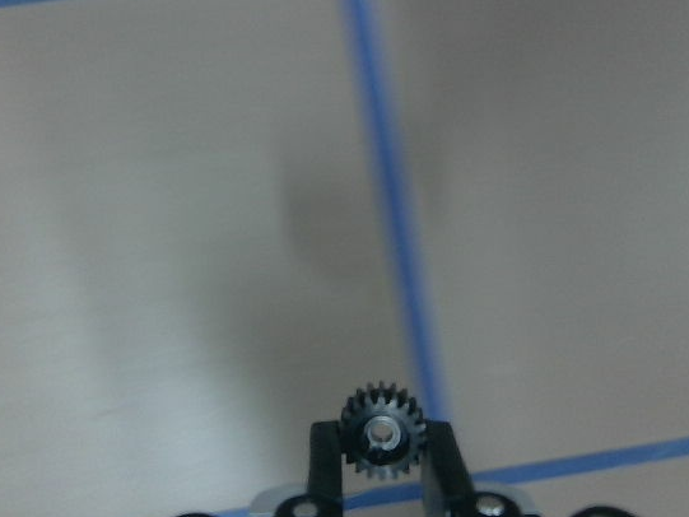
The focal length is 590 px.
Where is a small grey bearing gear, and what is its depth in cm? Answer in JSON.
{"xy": [383, 422], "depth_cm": 14.9}
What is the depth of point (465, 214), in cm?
26.2
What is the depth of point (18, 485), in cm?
28.2
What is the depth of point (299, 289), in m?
0.266
